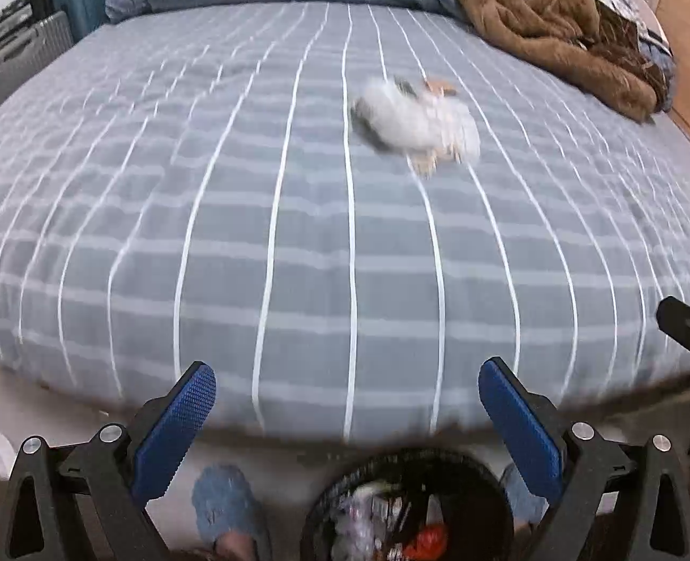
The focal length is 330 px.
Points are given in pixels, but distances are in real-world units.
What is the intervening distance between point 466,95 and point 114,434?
1.362ft

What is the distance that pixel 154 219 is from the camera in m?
0.183

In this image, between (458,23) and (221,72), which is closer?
(221,72)

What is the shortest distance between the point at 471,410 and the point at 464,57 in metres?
0.537

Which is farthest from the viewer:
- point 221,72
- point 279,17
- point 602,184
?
point 279,17

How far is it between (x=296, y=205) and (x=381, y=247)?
0.194ft

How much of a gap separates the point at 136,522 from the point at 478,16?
0.886 m

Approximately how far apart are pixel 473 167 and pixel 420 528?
532 mm

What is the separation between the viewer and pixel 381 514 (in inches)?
16.87

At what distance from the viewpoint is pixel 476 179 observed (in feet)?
0.762

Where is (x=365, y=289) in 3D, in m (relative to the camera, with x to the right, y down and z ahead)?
(0.011, 0.005, 0.176)

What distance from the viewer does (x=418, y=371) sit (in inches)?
6.53

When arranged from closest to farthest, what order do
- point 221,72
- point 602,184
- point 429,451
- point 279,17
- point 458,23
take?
point 602,184 < point 221,72 < point 429,451 < point 279,17 < point 458,23

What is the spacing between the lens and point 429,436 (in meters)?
0.172

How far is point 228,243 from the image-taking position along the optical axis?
0.179 metres

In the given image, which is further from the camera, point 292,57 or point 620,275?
point 292,57

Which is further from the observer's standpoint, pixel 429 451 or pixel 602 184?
pixel 429 451

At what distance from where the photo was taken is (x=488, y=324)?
17.3 centimetres

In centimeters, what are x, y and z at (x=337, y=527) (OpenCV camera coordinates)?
(-1.3, 40.1, 42.5)

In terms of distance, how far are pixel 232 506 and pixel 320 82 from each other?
663 millimetres

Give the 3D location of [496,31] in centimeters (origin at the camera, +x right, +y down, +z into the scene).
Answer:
(33.7, -55.0, 51.4)

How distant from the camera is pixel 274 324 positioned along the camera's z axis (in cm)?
16.7

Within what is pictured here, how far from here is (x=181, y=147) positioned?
8.70 inches
